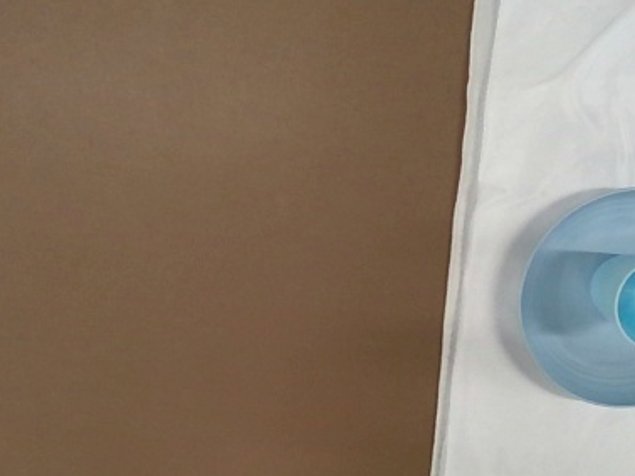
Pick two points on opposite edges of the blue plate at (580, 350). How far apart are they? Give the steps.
Actual size ≈ 19.6 cm
Opposite edges: (634, 189), (634, 404)
Apparent size = 404 − 189 = 215 px
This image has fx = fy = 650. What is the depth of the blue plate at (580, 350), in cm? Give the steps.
Distance from the camera = focal length × actual size / apparent size = 650 × 19.6 / 215 = 59.3 cm
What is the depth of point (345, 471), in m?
0.639
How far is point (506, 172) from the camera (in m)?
0.579
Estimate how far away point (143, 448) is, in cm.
64.4
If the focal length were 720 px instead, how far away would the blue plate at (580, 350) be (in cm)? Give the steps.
Distance from the camera = focal length × actual size / apparent size = 720 × 19.6 / 215 = 65.6 cm
